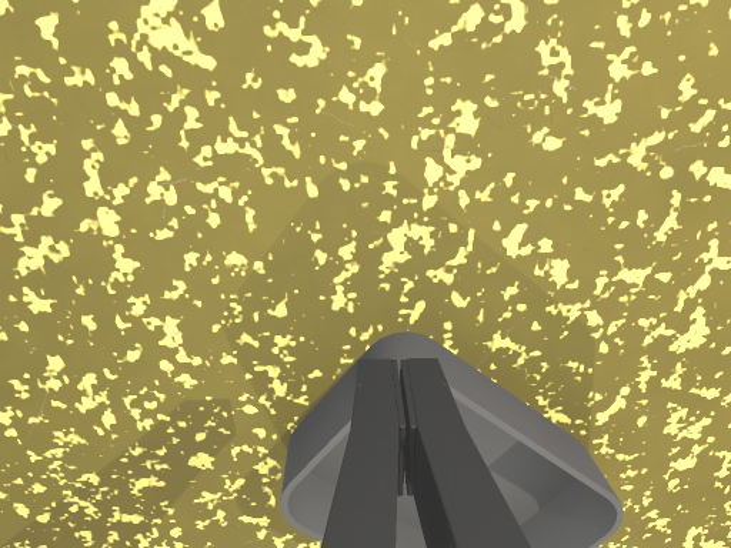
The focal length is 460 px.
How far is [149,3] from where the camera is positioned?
0.17m

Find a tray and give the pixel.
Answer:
[514, 467]

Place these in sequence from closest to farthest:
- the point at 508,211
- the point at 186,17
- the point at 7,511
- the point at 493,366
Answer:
the point at 186,17
the point at 508,211
the point at 493,366
the point at 7,511

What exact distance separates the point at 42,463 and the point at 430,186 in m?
0.26

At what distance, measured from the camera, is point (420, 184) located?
202 millimetres

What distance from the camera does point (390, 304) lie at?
22.5 cm

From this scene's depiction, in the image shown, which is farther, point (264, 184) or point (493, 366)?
point (493, 366)

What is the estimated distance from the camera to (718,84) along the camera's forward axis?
0.19 meters

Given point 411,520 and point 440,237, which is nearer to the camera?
point 440,237

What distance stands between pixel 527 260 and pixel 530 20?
0.331 feet

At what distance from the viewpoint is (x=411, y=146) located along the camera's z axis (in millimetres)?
195

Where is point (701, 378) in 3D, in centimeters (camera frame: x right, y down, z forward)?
(18.4, 5.7, 25.4)

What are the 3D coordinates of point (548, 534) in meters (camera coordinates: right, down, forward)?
(0.107, 0.153, 0.271)

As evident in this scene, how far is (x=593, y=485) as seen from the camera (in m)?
0.23

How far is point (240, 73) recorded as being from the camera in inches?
7.11

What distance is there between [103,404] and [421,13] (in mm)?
238

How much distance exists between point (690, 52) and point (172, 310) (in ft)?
0.82

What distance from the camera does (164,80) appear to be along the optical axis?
18.0 centimetres
